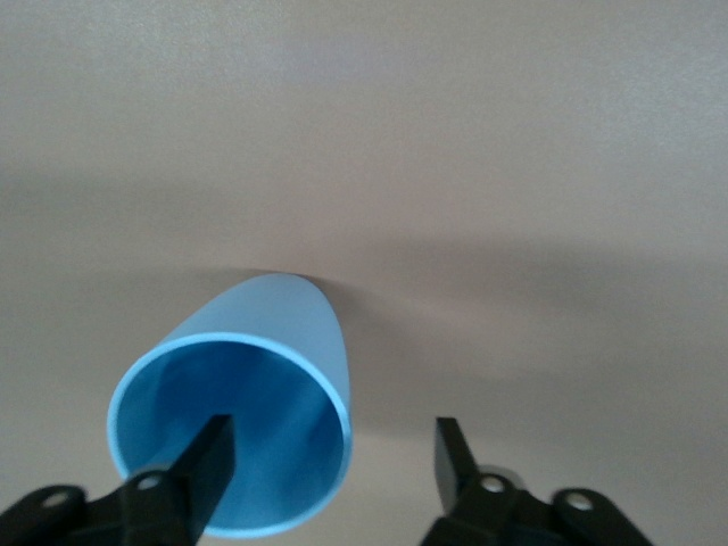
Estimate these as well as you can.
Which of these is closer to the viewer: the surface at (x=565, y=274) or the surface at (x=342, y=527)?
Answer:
I'd say the surface at (x=565, y=274).
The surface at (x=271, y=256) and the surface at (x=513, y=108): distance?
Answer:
About 5.5 in, straight-line.
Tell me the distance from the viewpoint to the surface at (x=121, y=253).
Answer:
That's 9.2 in.
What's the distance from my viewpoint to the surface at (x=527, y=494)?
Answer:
I'd estimate 4.4 in.
